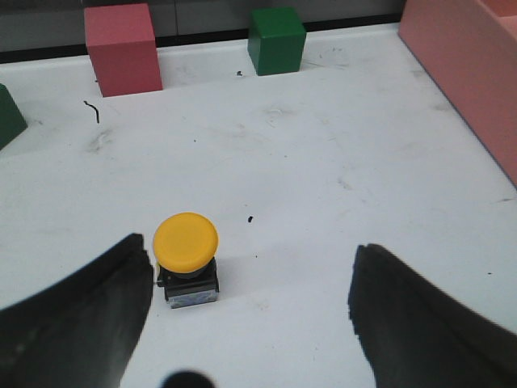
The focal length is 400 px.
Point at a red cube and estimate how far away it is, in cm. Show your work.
Pixel: (121, 44)
Endpoints: (89, 54), (154, 44)
Apparent span = √((154 − 89)² + (54 − 44)²) = 66 px
Real span ≈ 5.7 cm
Distance = focal length × real span ÷ apparent span = 400 × 5.7 ÷ 66 = 34.5 cm
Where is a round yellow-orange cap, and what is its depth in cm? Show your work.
Pixel: (186, 242)
Endpoints: (153, 242), (217, 242)
Apparent span = 217 − 153 = 64 px
Real span ≈ 3.6 cm
Distance = focal length × real span ÷ apparent span = 400 × 3.6 ÷ 64 = 22.5 cm
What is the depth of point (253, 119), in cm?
39.5
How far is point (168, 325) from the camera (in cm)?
27.3
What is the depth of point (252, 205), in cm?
33.5
